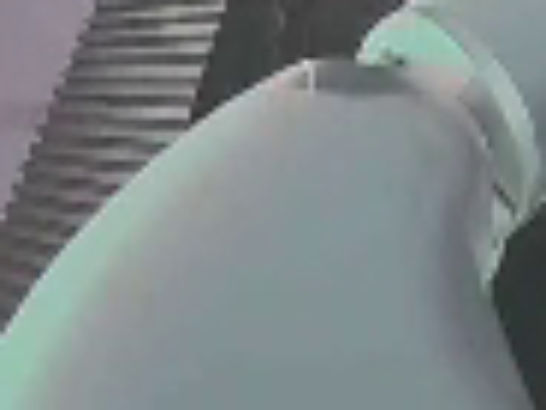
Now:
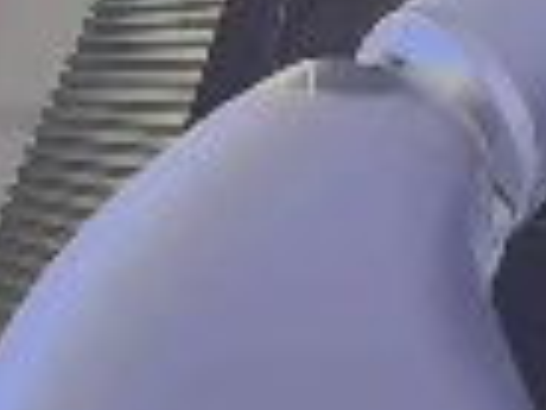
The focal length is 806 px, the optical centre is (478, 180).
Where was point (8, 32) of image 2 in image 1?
[11, 31]
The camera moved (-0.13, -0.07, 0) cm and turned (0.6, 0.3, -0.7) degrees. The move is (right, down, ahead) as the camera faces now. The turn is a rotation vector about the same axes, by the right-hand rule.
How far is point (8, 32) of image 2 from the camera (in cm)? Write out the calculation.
Match in image 1: (11, 31)
Lens distortion: too large to triangulate
Depth by eye: about 162.8 cm
